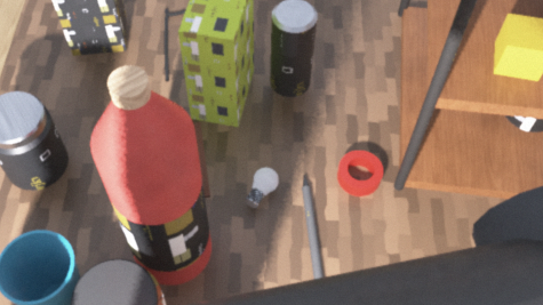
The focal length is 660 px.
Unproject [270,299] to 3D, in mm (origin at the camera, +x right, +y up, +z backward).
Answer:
(-1, -55, -248)

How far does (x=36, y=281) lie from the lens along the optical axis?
0.69 meters

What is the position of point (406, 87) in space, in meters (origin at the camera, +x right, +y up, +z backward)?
(0.173, 0.084, -0.851)

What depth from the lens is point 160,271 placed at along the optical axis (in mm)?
689

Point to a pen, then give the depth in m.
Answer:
(311, 230), 0.750 m

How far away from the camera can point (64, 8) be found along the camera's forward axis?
0.81 metres

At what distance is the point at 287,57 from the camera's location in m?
0.79

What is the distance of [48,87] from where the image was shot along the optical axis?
861 millimetres

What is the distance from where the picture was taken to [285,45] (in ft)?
2.52

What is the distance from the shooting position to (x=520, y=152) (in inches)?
31.62

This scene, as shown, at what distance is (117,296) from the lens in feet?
2.02
